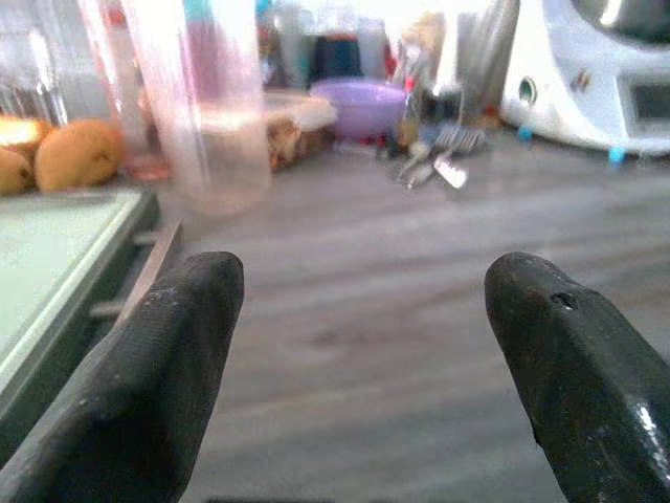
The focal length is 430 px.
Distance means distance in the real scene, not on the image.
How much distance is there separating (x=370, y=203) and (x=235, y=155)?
0.126 m

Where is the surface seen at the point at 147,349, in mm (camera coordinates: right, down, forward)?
(-27, 14, 60)

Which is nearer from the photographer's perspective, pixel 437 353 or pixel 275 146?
pixel 437 353

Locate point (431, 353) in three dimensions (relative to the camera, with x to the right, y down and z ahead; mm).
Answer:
(49, 53, 219)

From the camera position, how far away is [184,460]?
0.070 meters

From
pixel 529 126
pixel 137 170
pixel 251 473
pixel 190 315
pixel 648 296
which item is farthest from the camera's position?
pixel 529 126

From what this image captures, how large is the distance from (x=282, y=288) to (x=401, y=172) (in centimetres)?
24.2

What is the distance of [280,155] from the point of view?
46.5cm

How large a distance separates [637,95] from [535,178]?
0.182 meters

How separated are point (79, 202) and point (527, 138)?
53.6 cm

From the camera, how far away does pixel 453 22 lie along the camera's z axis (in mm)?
634

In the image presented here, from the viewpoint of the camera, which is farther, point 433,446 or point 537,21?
point 537,21

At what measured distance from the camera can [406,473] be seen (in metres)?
0.162

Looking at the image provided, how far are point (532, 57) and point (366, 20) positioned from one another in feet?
0.832

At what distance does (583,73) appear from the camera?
0.496 metres

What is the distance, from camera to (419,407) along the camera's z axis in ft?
0.621

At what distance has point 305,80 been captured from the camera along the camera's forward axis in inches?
26.02

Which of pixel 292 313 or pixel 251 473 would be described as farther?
pixel 292 313

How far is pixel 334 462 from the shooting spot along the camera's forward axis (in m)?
0.167

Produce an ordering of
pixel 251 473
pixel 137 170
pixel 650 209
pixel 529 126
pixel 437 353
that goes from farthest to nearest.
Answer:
pixel 529 126 > pixel 137 170 > pixel 650 209 > pixel 437 353 > pixel 251 473

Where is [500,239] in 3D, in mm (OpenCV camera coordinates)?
(126, -9, 327)

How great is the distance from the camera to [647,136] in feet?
1.583

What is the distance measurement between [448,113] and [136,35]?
0.443 metres
